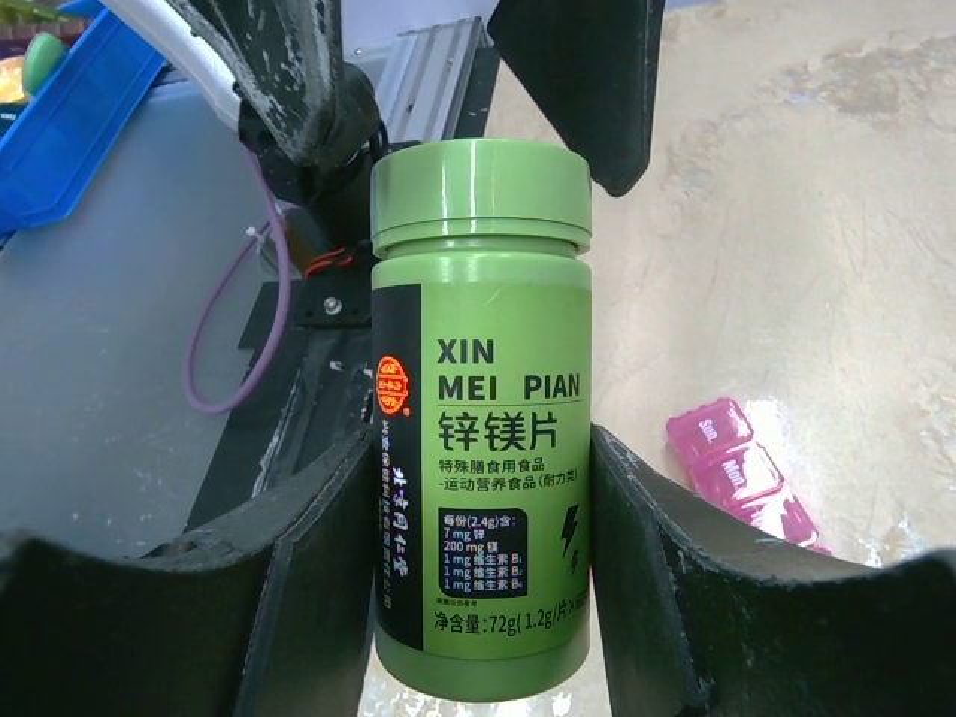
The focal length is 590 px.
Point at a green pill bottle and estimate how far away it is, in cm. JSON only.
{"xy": [480, 220], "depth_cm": 11.0}
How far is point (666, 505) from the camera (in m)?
0.093
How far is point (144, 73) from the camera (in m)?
0.721
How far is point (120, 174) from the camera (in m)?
0.654
